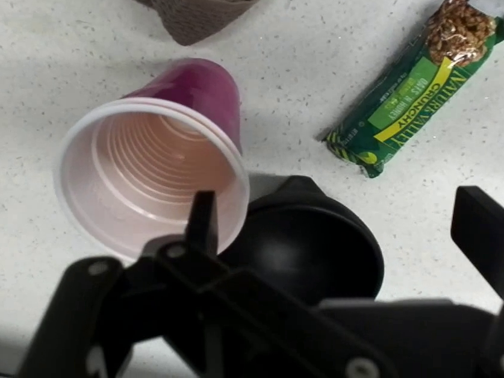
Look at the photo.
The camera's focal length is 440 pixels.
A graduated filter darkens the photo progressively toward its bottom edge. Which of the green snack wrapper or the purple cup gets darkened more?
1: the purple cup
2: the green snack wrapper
1
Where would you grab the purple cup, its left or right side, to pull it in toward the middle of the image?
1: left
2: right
2
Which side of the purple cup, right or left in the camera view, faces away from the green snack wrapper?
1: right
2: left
2
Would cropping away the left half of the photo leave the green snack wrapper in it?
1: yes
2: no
1
